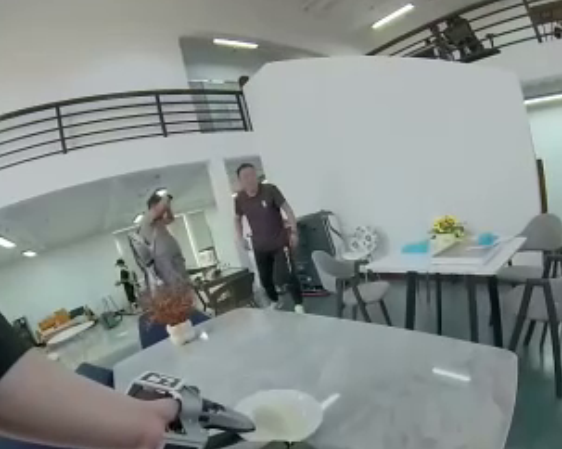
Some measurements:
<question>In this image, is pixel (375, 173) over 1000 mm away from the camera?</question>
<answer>yes</answer>
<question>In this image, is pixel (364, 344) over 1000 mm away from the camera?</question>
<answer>no</answer>
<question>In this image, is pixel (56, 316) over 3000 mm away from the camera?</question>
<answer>yes</answer>
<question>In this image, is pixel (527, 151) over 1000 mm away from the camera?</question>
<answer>yes</answer>
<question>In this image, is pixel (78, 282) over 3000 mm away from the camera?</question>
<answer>yes</answer>
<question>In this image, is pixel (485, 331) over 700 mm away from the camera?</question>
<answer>yes</answer>
